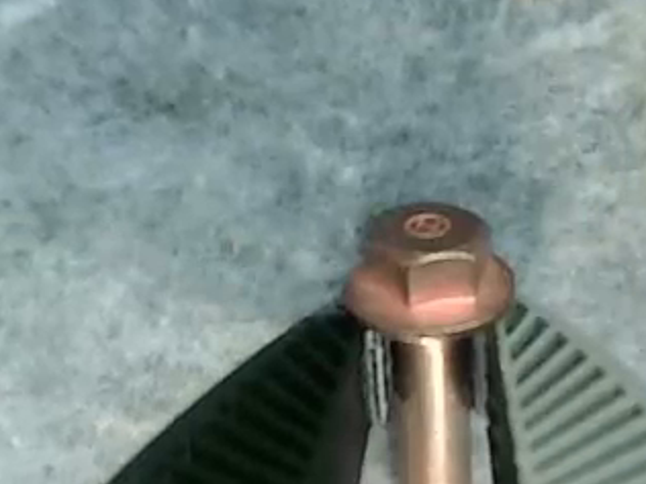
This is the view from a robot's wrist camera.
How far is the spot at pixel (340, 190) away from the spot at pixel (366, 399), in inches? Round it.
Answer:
1
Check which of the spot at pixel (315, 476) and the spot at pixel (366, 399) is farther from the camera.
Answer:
spot at pixel (366, 399)
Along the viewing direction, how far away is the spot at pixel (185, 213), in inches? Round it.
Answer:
5
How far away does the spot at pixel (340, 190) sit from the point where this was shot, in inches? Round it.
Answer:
5
